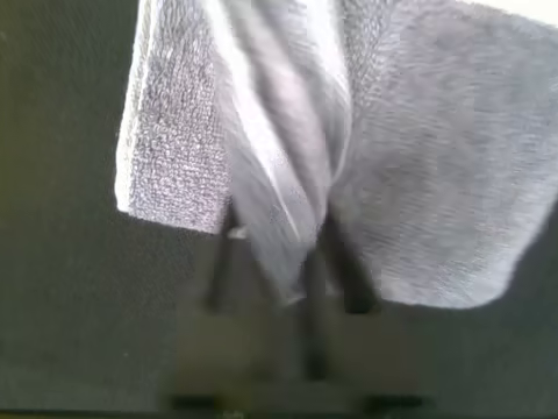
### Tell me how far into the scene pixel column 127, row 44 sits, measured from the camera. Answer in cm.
14.3 centimetres

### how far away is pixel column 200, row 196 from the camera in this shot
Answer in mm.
124 millimetres

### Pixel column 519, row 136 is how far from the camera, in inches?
5.1 inches

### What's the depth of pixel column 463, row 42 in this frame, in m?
0.117 metres

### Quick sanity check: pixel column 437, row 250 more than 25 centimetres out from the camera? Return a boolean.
False

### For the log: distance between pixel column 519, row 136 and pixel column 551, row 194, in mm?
27 millimetres

